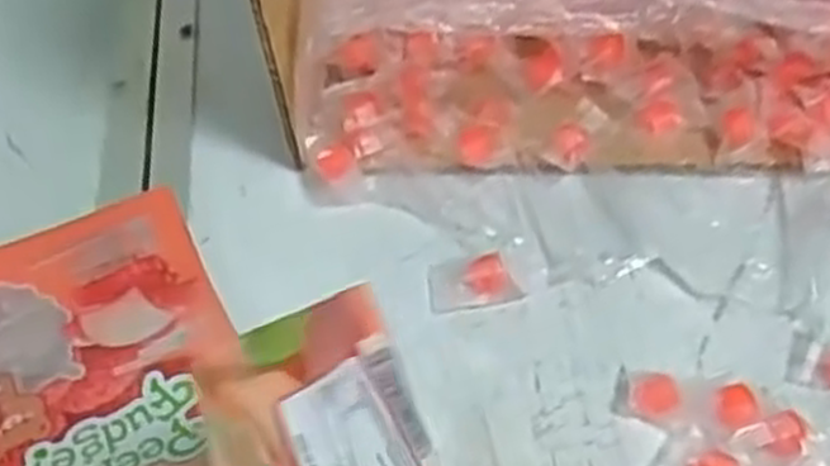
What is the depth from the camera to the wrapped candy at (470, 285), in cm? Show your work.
Edges: (430, 306), (521, 290)
Actual size across the line of sight ≈ 5.1 cm
Size in pixels = √((521 - 430)² + (306 - 290)²) = 92 px
Focal length ≈ 1010 px
Distance from the camera = focal length × actual size / size in pixels = 1010 × 5.1 / 92 = 56.0 cm
